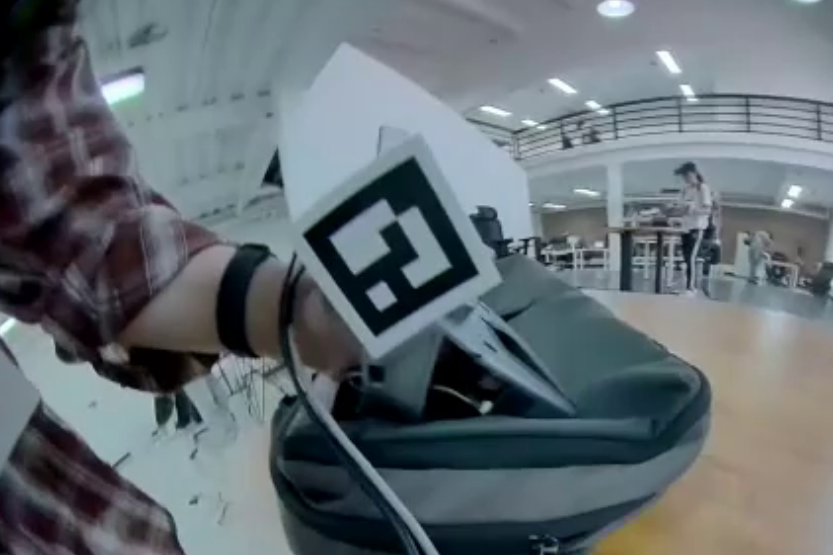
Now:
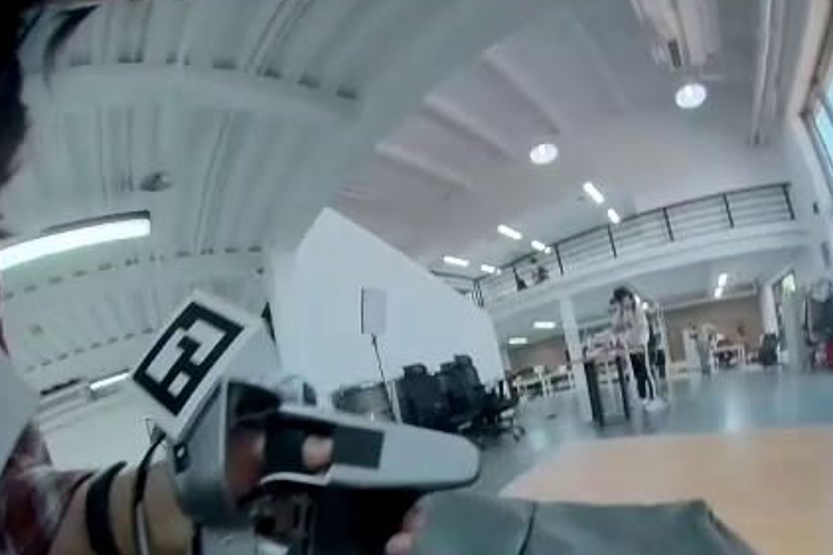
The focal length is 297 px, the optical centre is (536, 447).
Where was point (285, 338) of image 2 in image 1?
[292, 181]
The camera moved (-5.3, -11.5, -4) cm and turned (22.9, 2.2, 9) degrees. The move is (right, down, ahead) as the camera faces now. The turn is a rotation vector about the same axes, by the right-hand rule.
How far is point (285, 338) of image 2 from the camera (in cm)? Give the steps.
Same point in image 1: (292, 181)
Lens distortion: too large to triangulate
Estimated depth ≈ 206.0 cm
